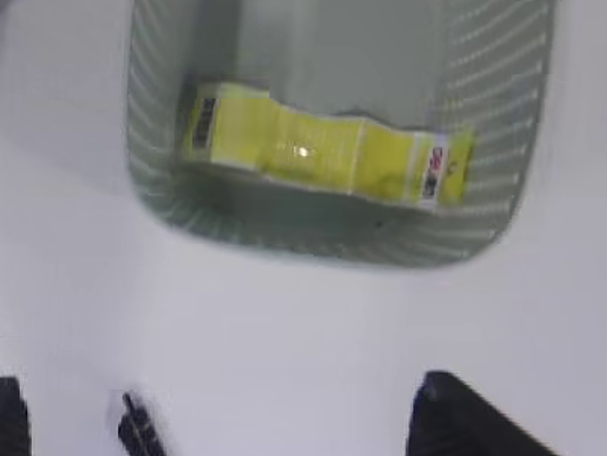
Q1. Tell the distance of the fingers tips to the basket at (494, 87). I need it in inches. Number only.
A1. 11.6

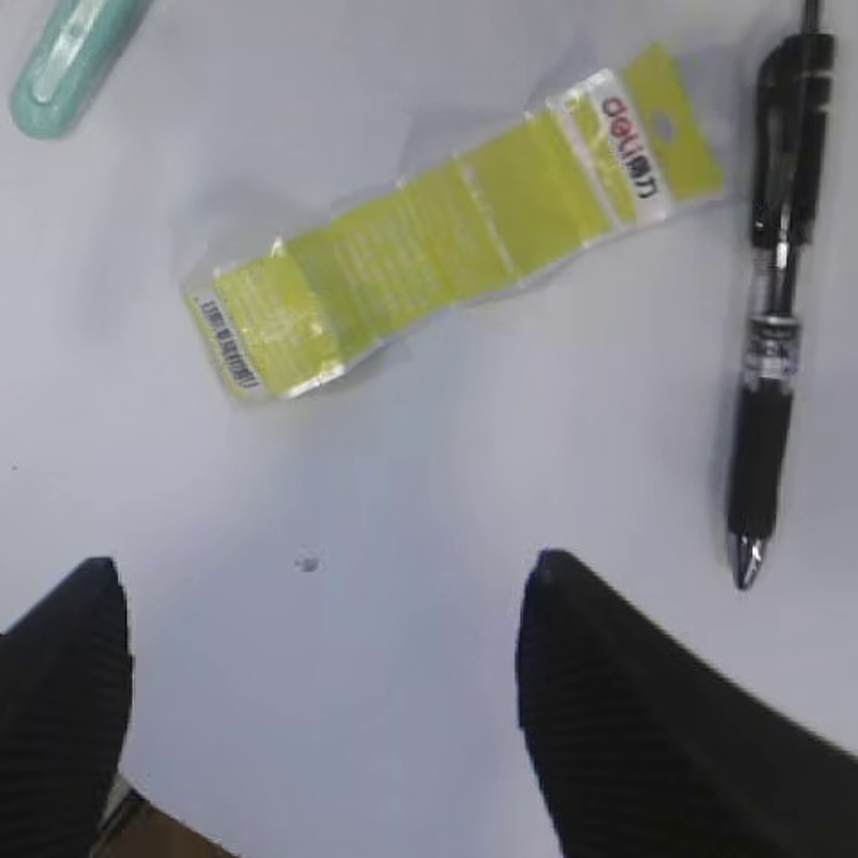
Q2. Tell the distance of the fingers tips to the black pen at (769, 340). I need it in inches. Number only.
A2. 6.0

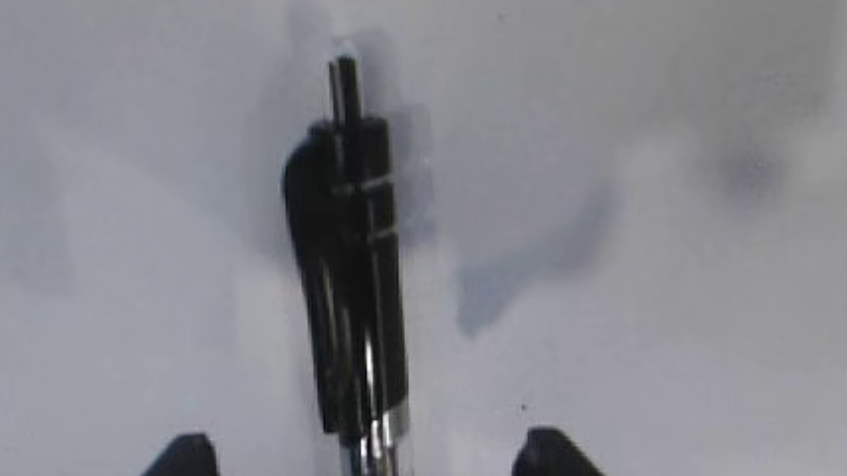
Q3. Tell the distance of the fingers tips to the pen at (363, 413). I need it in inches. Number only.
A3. 1.0

